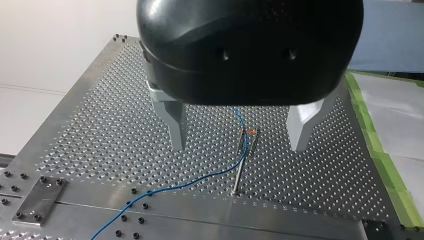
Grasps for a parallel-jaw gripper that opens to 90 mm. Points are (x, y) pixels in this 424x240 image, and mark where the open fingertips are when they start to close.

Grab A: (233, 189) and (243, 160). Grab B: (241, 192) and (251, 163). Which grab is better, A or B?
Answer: A

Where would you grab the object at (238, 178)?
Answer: [[231, 172], [246, 176]]

